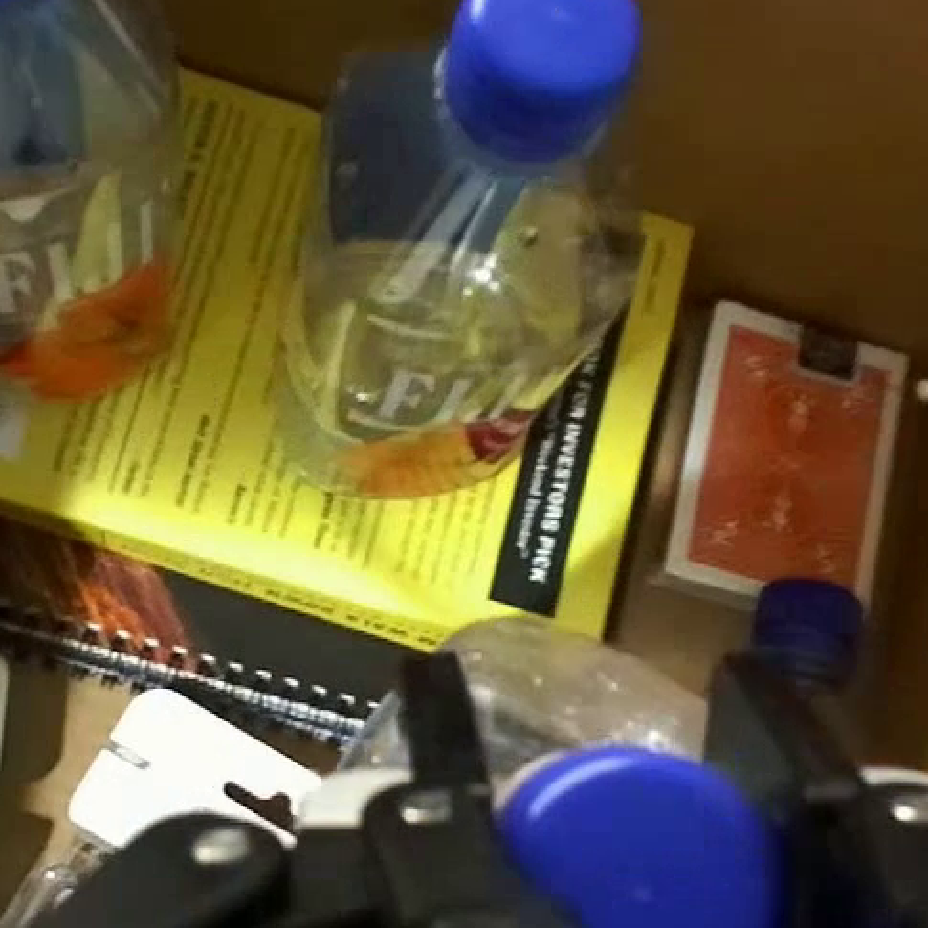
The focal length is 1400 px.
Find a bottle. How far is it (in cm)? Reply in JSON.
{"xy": [467, 238], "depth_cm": 25.2}
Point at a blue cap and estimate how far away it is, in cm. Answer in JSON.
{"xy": [536, 69], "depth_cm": 21.2}
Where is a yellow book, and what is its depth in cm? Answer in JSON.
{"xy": [146, 471], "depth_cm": 37.9}
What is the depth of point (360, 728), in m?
0.39
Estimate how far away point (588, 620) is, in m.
0.38
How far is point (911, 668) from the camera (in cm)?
40.8
